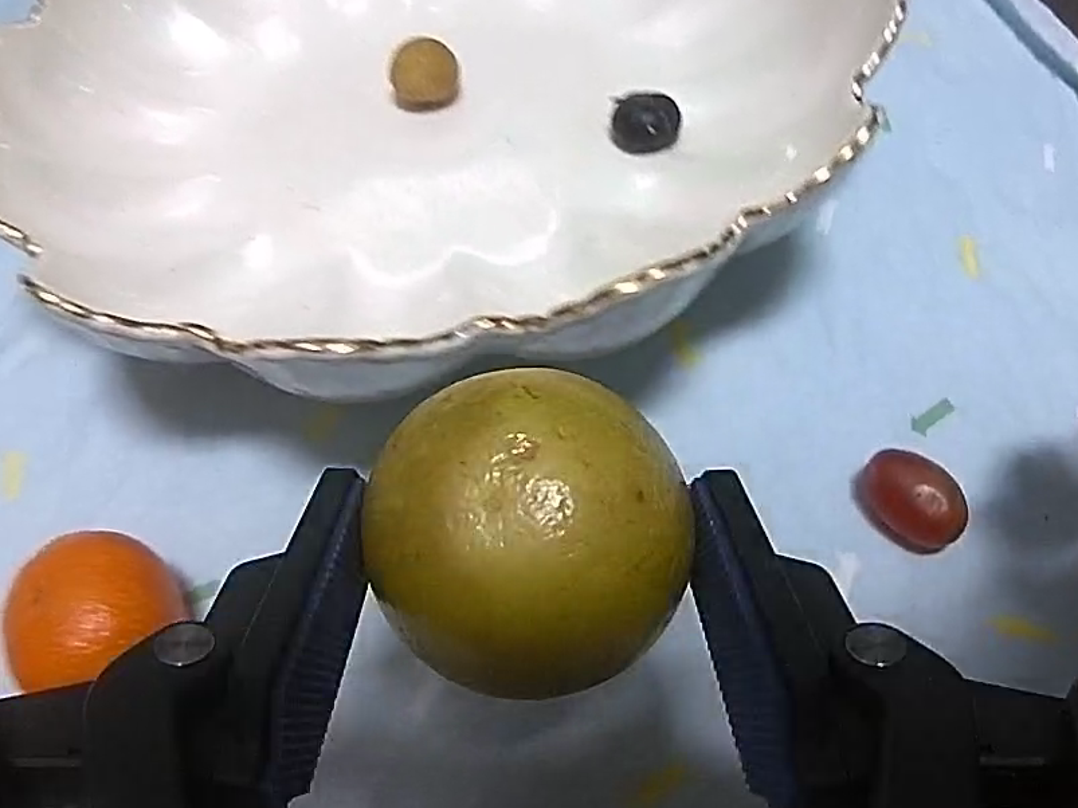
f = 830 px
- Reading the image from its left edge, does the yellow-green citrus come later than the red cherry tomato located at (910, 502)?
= no
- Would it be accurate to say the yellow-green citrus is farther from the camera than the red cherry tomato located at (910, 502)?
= no
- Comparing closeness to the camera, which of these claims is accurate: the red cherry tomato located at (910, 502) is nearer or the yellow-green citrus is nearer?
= the yellow-green citrus is nearer
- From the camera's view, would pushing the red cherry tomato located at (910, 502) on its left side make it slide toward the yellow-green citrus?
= no
